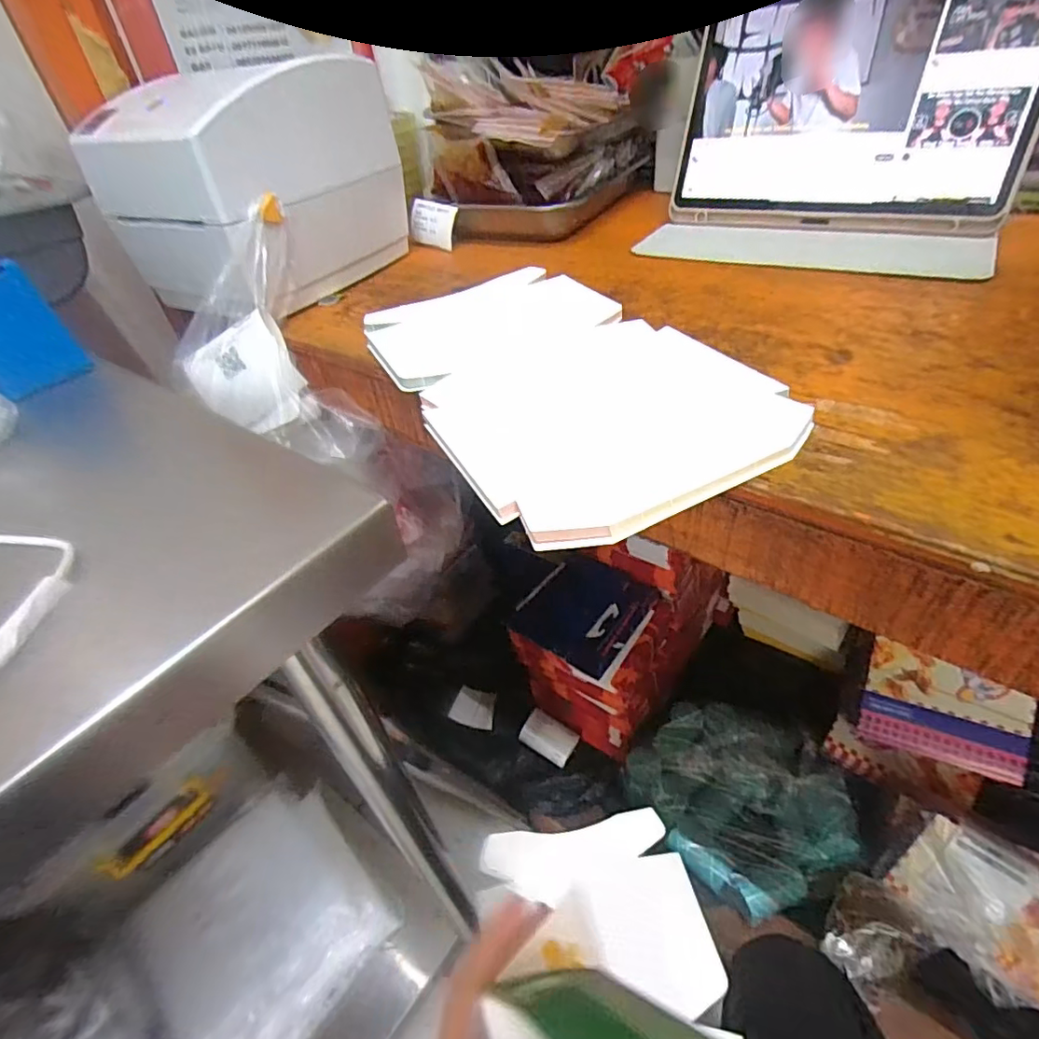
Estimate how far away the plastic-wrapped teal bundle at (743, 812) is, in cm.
76.4
